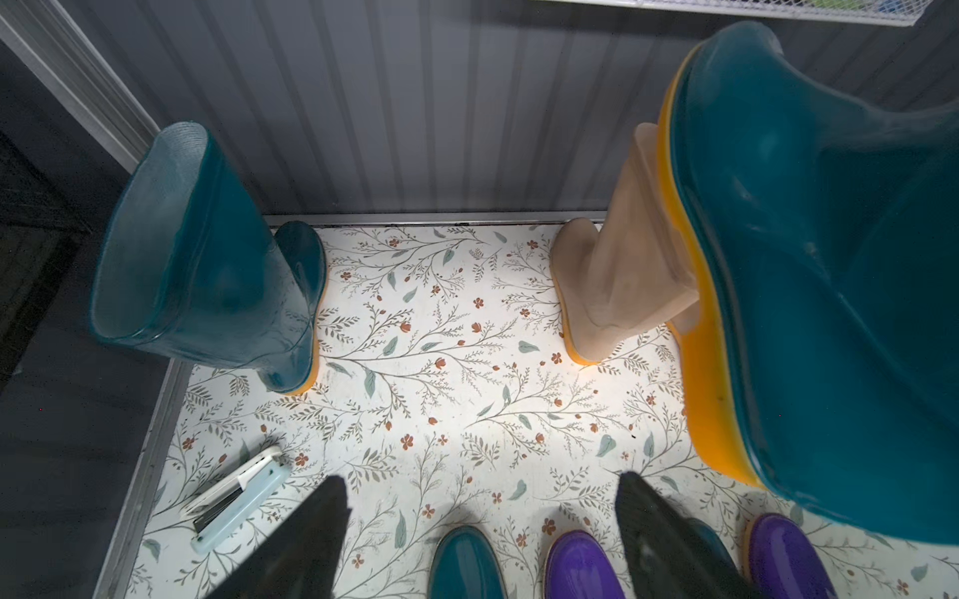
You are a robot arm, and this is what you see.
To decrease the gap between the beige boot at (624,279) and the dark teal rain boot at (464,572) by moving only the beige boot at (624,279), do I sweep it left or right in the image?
Left
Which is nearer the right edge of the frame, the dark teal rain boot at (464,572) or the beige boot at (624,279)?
The beige boot
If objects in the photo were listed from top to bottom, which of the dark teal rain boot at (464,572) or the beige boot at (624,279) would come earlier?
The beige boot
